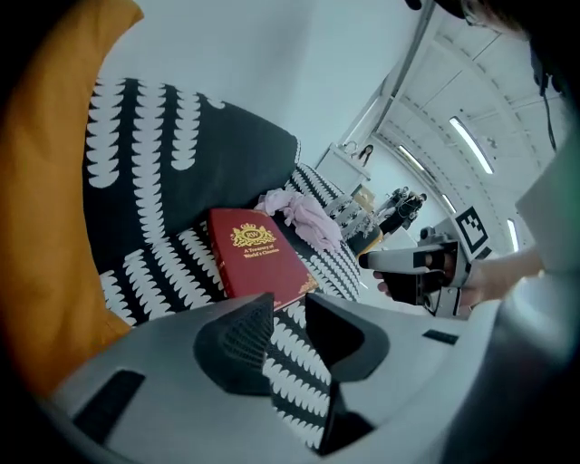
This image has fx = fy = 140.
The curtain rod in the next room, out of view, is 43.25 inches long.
How far off is point <318, 114> from whoever took this picture? Tell me briefly.

Point <318, 114> lies at roughly 59.5 cm from the camera.

Depth estimate for point <336, 217>, please. Use a full sentence.

From the viewpoint of this photo, point <336, 217> is 62.3 cm away.

What distance is point <295, 355> from the camera at? Use a full sentence.

In this image, the depth of point <295, 355> is roughly 18.8 cm.

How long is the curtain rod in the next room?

The curtain rod is 43.25 inches long.

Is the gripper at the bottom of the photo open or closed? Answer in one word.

Open

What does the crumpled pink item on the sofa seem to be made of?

It seems to be made of soft fabric.

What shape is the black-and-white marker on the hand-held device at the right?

The marker is square.

Out of the book at <254, 259> and point <207, 207>, which one is the farther away? Use a full sentence.

Out of the book at <254, 259> and point <207, 207>, the one further from the camera is point <207, 207>.

